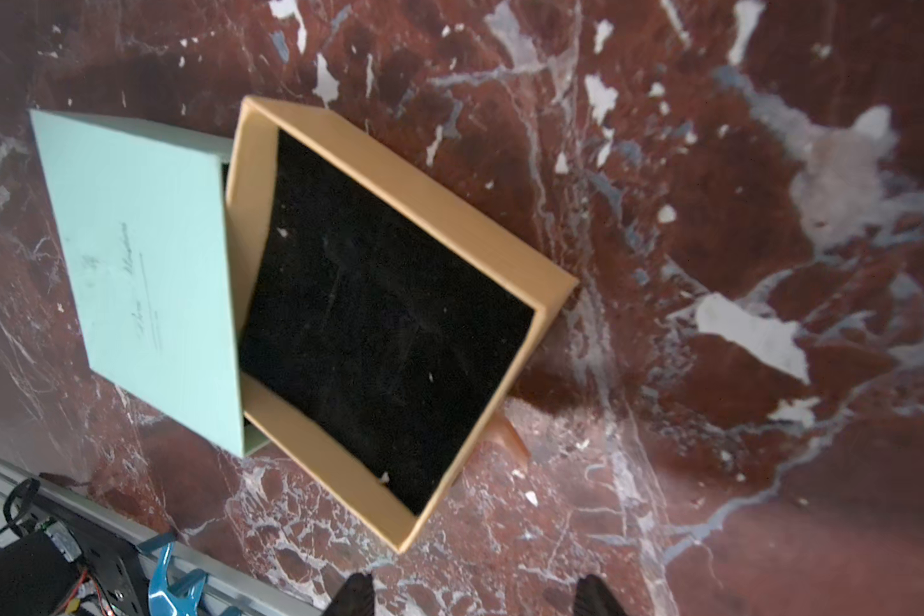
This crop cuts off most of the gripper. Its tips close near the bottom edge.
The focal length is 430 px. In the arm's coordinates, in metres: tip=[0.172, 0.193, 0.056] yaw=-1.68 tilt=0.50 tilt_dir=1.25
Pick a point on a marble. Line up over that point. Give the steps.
Marble: pixel (796, 151)
Going straight down, the gripper lands at: (545, 467)
Offset right in the picture ≈ 0.045 m
Offset up in the picture ≈ 0.084 m
Picture right, in the arm's axes = (cos(yaw), sin(yaw)) = (cos(-1.68), sin(-1.68)) = (-0.109, -0.994)
Picture up, in the arm's axes = (-sin(yaw), cos(yaw)) = (0.994, -0.109)
Move = offset right × picture right + offset up × picture up = 0.045 × (-0.109, -0.994) + 0.084 × (0.994, -0.109) = (0.079, -0.054) m
New position = tip + move = (0.172, 0.193) + (0.079, -0.054) = (0.251, 0.139) m
Distance to move = √(0.079² + (-0.054)²) = 0.096 m
Lined up before moving (within 0.02 m)? 0.096 ≥ 0.02, so no
